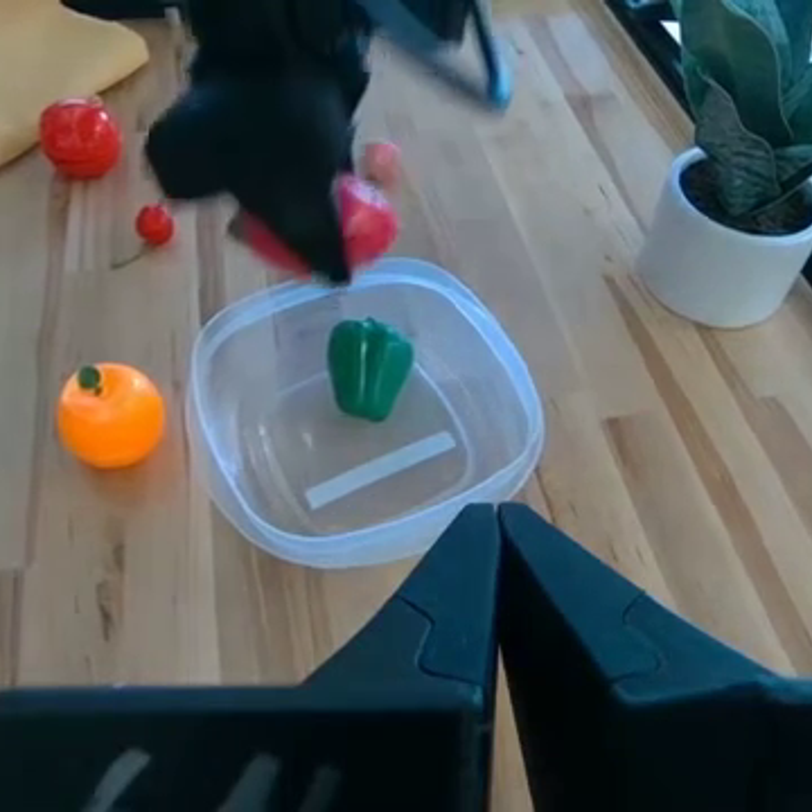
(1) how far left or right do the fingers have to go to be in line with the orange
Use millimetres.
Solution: left by 172
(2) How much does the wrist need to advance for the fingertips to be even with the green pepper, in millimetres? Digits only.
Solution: 288
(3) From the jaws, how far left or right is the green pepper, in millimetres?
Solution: left by 41
